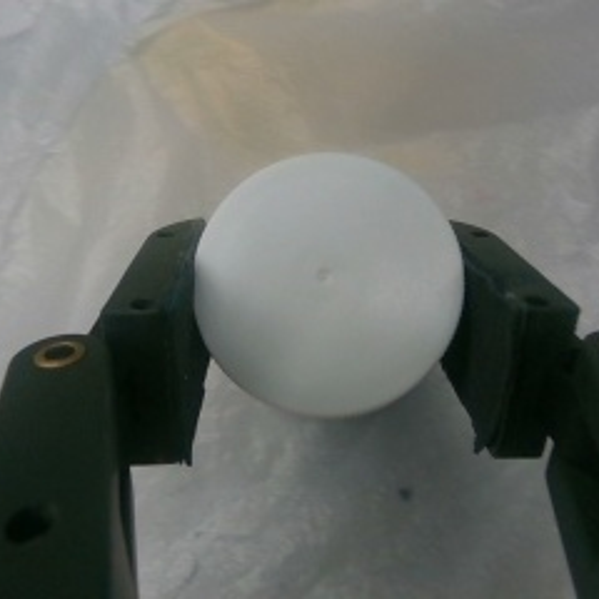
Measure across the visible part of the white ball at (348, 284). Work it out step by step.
True span: about 4.3 cm
Edge pixels: (195, 284), (462, 284)
Span in the image = 462 - 195 = 267 px
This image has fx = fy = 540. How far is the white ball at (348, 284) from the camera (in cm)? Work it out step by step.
Distance = focal length * true span / span in the image = 540 * 4.3 / 267 = 8.7 cm
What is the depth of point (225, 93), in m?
0.199
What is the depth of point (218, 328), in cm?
8.6
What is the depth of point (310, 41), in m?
0.203
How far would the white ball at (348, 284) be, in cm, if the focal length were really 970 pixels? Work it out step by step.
Distance = focal length * true span / span in the image = 970 * 4.3 / 267 = 15.6 cm
